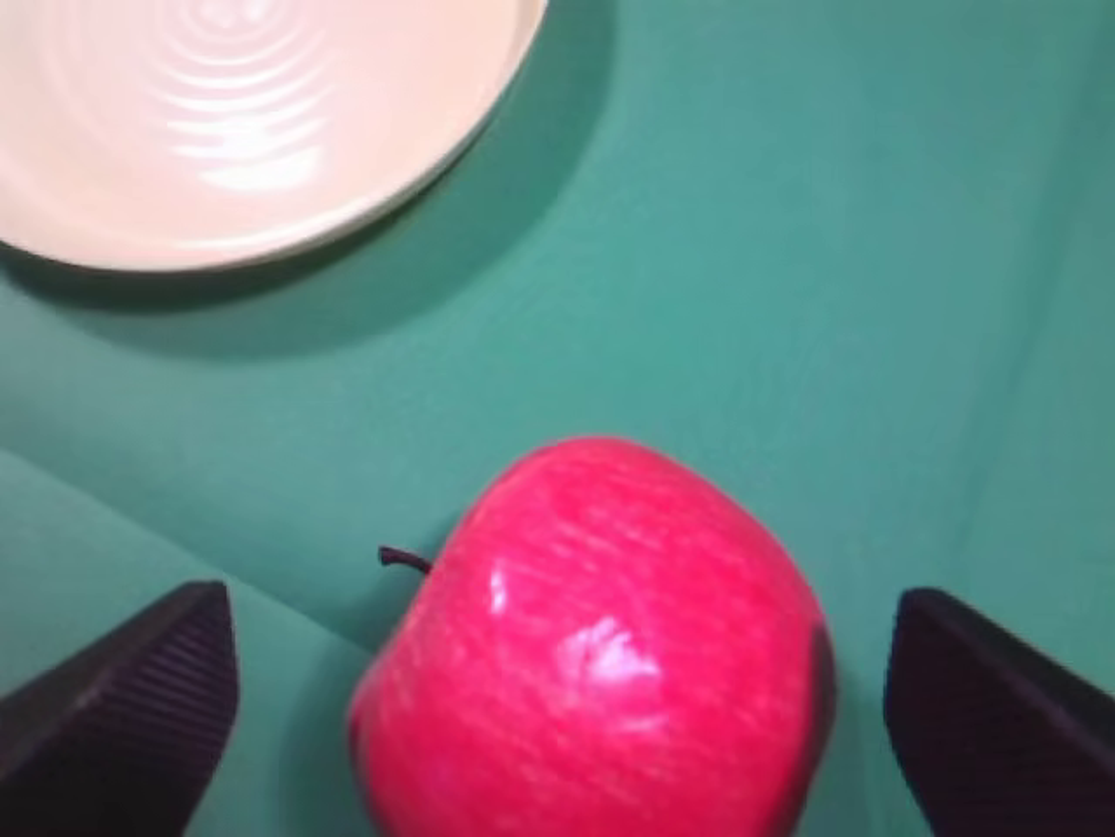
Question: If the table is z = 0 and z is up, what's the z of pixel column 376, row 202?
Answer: 1.8 cm

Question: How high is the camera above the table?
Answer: 19.5 cm

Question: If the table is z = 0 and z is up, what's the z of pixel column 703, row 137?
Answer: 0.0 cm

